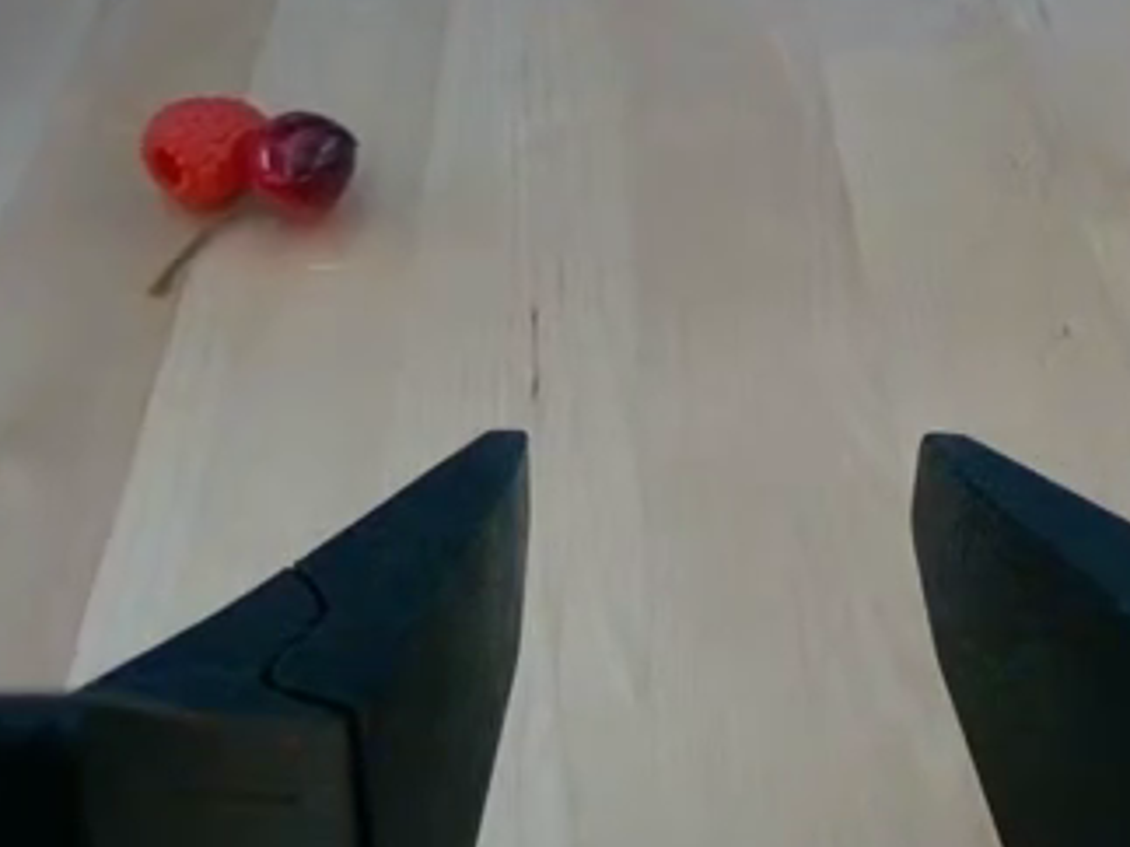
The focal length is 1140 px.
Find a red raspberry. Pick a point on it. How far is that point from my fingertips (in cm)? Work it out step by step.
Where the fingertips would meet: at (730, 484), depth ≈ 11.0 cm
Red raspberry: at (201, 131), depth ≈ 24.0 cm
Ahead = object depth − fingertip depth = 24.0 − 11.0 = 13.0 cm
Right of the fingertips ≈ -10.0 cm
Down from the fingertips ≈ -5.2 cm
Total distance = √(ahead² + right² + down²) = √(13.0² + (-10.0)² + (-5.2)²) = 17.2 cm
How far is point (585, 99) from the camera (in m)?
0.27
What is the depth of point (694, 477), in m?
0.20
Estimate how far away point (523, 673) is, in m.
0.18
